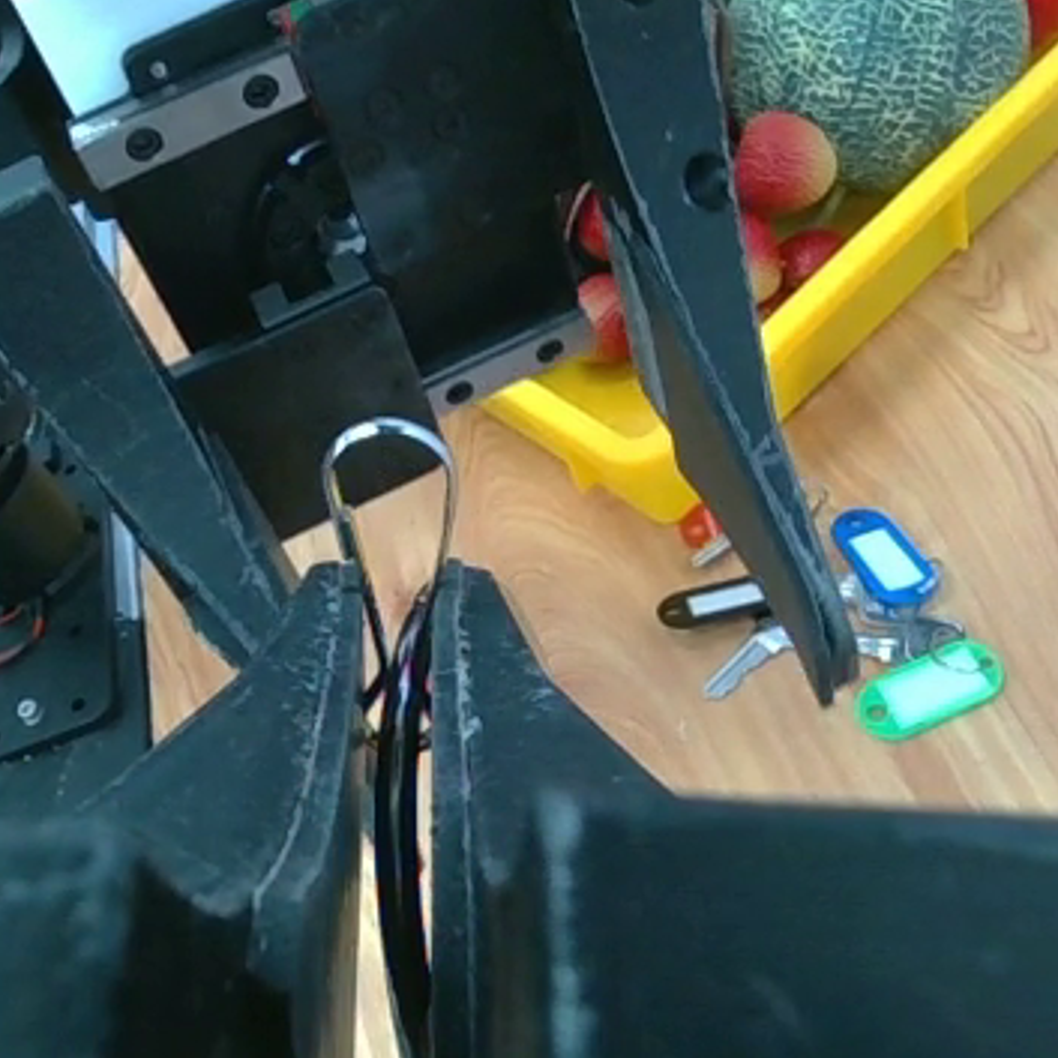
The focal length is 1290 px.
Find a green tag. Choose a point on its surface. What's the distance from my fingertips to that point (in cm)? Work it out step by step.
Where the fingertips would meet: pixel (346, 601), depth: about 14.9 cm
Green tag: pixel (945, 684), depth: about 42.0 cm
Ahead = object depth - fingertip depth = 42.0 - 14.9 = 27.1 cm
Right of the fingertips: about 18.5 cm
Down from the fingertips: about 6.0 cm
Distance = sqrt(ahead^2 + right^2 + down^2) = sqrt(27.1^2 + 18.5^2 + 6.0^2) = 33.4 cm
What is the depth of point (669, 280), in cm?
19.9
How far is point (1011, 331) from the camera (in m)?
0.504
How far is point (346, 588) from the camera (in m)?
0.135
